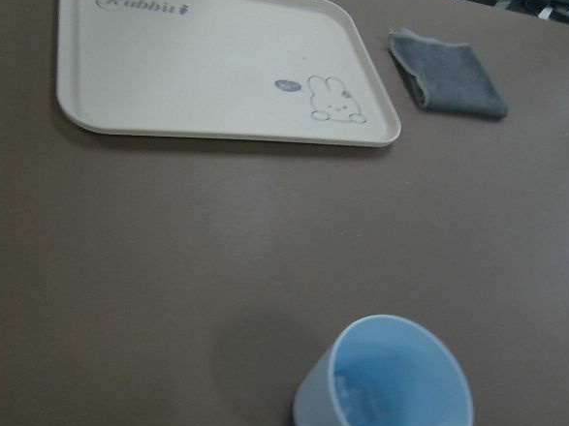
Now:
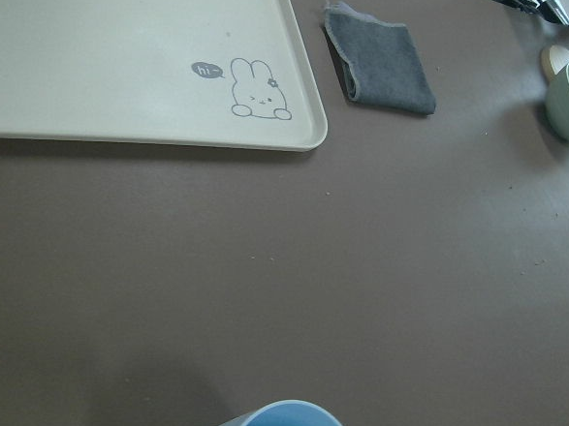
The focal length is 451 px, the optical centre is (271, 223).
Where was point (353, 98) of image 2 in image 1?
[423, 104]
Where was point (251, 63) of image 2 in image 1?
[326, 79]
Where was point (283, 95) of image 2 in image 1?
[357, 103]
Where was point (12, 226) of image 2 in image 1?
[137, 200]
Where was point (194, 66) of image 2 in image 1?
[276, 83]
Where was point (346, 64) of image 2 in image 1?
[413, 77]
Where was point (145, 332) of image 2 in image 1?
[247, 289]
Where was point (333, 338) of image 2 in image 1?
[424, 309]
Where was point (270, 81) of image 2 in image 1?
[344, 93]
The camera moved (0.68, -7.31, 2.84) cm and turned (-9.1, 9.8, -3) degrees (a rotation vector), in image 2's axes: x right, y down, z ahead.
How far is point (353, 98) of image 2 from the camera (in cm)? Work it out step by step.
In image 1: (423, 104)
Lens distortion: small
Corrected for the turn = (423, 104) rotated by (9.1, -9.8, 3) degrees = (355, 37)
Disparity in y = 37 − 98 = -61 px
Pixels from centre = 37 − 223 = -186 px
Depth = (focal length × move down − pixels from centre × move ahead) ÷ disparity = (451 × (-7.31) − (-186) × 2.84) ÷ (-61) = (-3296.81 − (-528.24)) ÷ (-61) = -2768.57 ÷ (-61) = 45.4 cm
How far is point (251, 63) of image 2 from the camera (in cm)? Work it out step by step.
In image 1: (326, 79)
Lens distortion: small
Corrected for the turn = (326, 79) rotated by (9.1, -9.8, 3) degrees = (259, -2)
Disparity in y = -2 − 63 = -65 px
Pixels from centre = -2 − 223 = -225 px
Depth = (focal length × move down − pixels from centre × move ahead) ÷ disparity = (451 × (-7.31) − (-225) × 2.84) ÷ (-65) = (-3296.81 − (-639)) ÷ (-65) = -2657.81 ÷ (-65) = 40.9 cm
